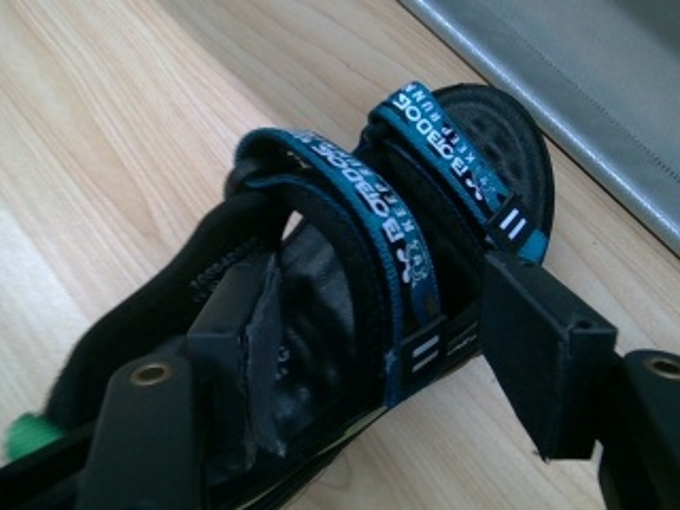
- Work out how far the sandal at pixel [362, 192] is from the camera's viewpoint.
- roughly 3.9 inches
